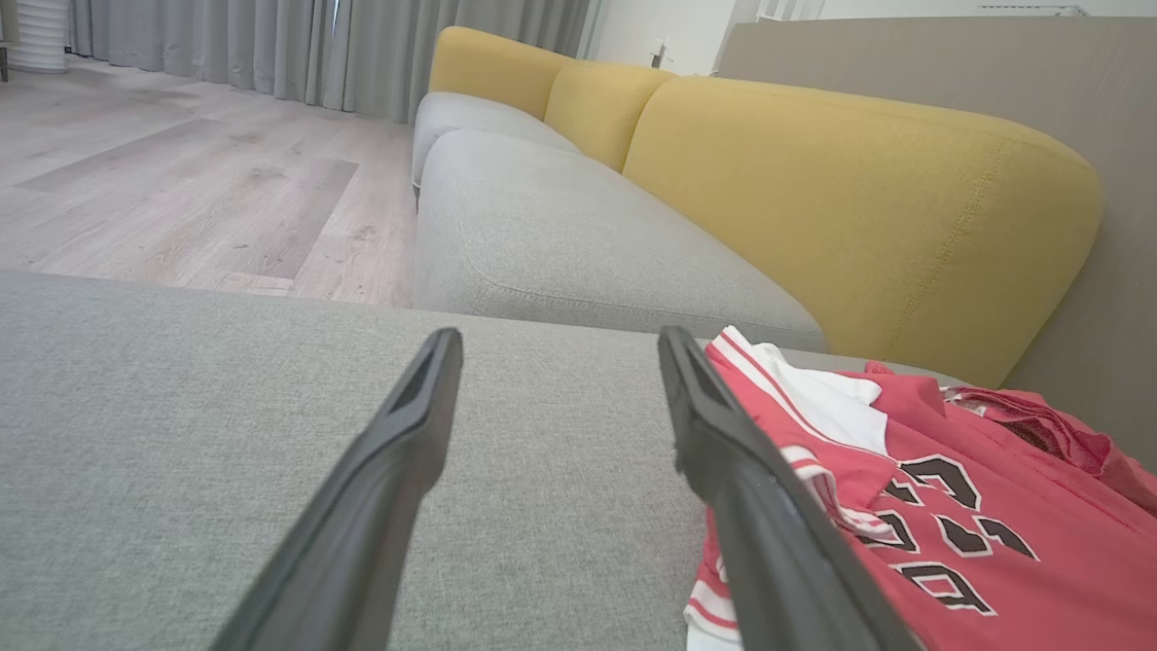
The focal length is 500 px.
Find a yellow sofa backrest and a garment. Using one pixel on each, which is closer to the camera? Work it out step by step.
Yellow sofa backrest: pixel (910, 210), depth ≈ 69.4 cm
Garment: pixel (1024, 559), depth ≈ 25.6 cm
Depths: 25.6 < 69.4
Closer to the camera: garment
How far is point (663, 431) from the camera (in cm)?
29.9
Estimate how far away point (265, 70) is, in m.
2.95
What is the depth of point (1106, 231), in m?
0.70
